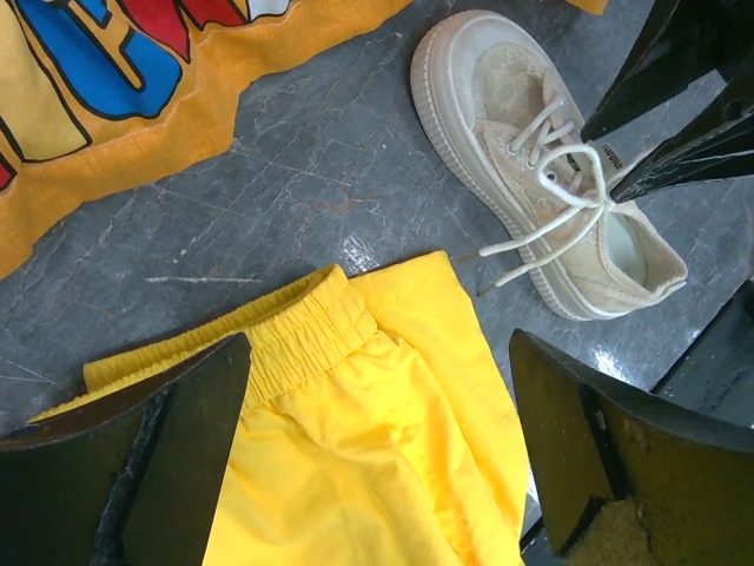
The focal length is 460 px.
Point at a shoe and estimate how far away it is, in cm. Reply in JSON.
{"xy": [501, 118], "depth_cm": 32.1}
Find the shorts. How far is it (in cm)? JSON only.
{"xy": [378, 453], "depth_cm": 29.5}
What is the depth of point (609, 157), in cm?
31.7
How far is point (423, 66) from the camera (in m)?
0.307
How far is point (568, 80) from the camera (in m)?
0.384
